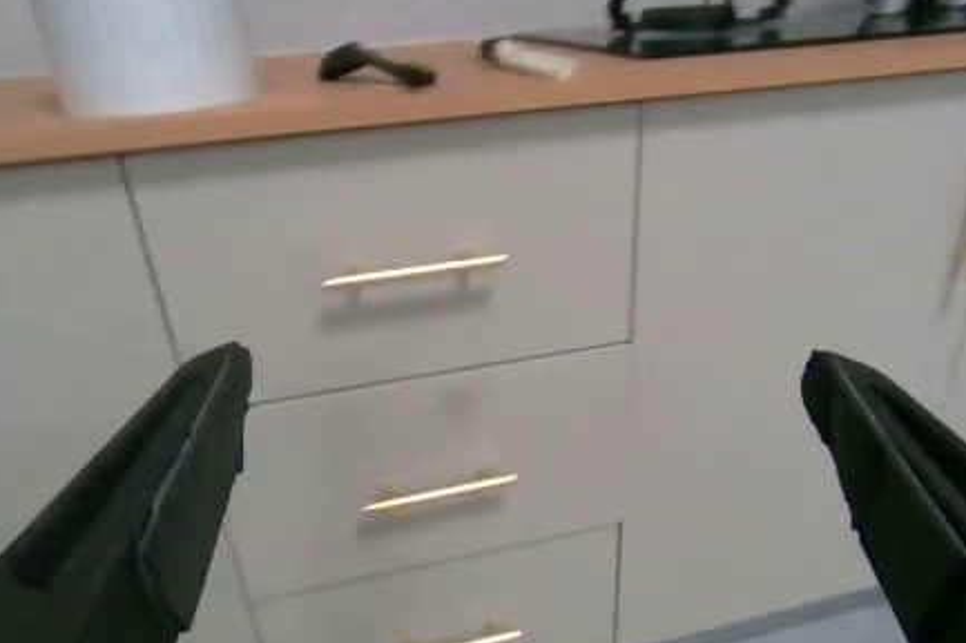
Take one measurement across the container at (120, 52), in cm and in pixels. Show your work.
Actual size ≈ 15.0 cm
Endpoints: (45, 52), (253, 52)
Apparent size = 253 − 45 = 208 px
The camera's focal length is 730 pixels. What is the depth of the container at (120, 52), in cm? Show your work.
Depth = focal length × actual size ÷ apparent size = 730 × 15.0 ÷ 208 = 52.6 cm
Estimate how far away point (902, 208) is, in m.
0.727
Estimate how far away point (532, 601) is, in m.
0.881
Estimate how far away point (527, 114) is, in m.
0.583
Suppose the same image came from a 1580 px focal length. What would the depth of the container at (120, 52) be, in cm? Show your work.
Depth = focal length × actual size ÷ apparent size = 1580 × 15.0 ÷ 208 = 113.9 cm
